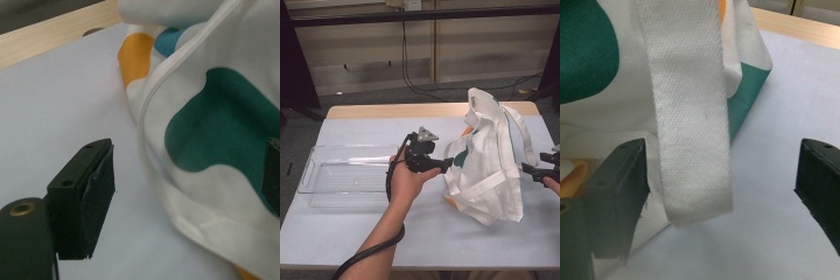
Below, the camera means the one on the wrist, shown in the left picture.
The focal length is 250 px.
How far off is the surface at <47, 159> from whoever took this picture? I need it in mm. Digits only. 224
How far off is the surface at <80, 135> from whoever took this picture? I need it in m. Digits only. 0.238
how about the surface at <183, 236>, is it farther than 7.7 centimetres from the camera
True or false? true
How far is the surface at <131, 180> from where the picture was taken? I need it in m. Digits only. 0.211
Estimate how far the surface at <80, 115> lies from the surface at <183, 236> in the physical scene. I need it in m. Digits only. 0.146
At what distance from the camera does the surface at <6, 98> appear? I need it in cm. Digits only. 26.6
